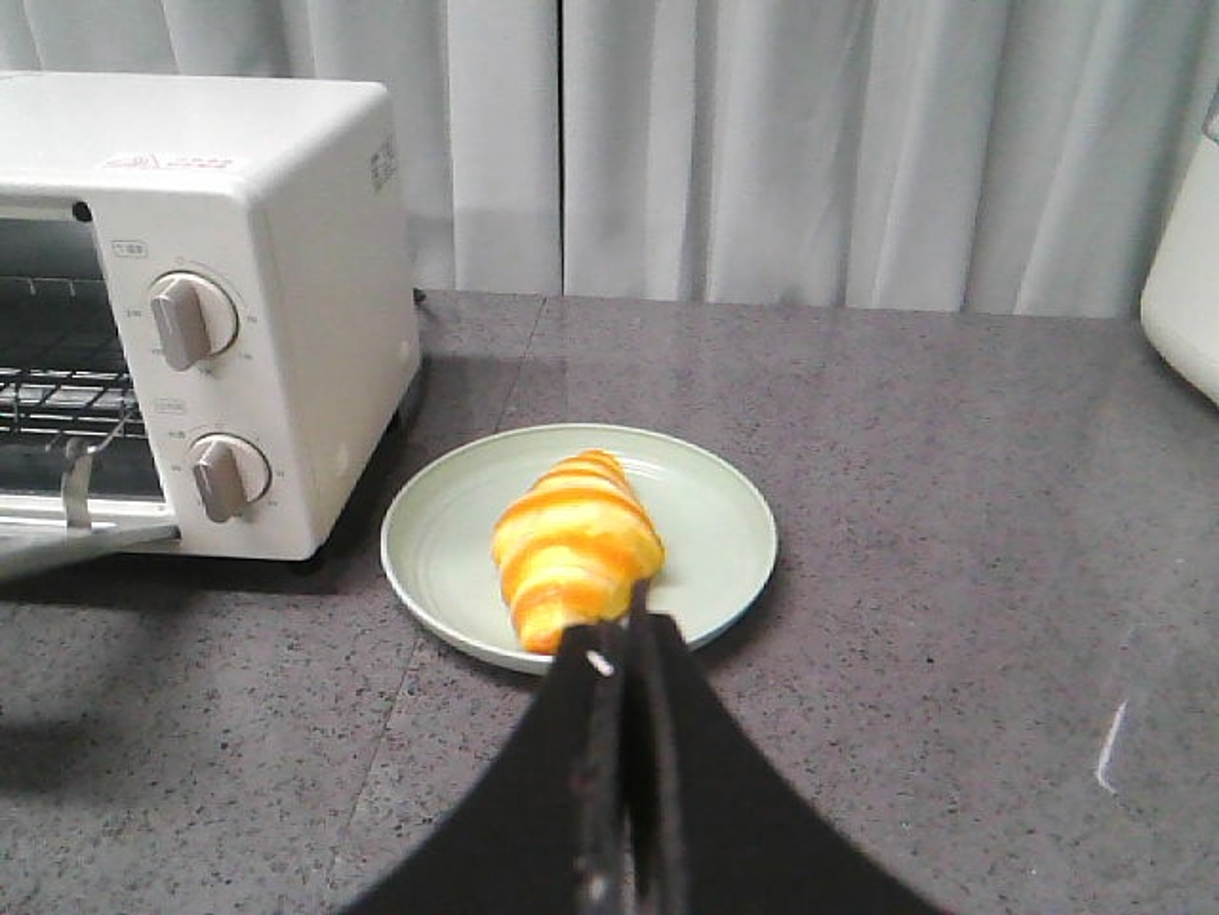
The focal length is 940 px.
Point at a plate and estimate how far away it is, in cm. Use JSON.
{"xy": [715, 527], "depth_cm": 49.9}
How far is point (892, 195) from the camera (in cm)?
74.0
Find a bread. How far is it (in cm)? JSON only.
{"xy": [576, 546], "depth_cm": 42.8}
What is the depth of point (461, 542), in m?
0.490
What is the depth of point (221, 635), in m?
0.438
